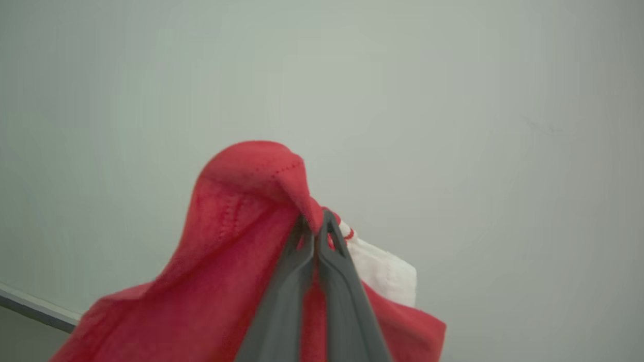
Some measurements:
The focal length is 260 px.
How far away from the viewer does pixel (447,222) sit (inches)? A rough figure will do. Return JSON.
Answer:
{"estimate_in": 17}
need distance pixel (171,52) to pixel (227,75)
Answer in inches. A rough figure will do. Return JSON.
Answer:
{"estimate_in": 4}
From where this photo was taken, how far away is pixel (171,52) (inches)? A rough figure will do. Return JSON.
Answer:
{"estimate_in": 16}
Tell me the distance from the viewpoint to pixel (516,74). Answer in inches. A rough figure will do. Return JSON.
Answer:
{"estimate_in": 15}
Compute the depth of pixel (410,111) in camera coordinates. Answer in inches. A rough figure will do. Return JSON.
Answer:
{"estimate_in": 16}
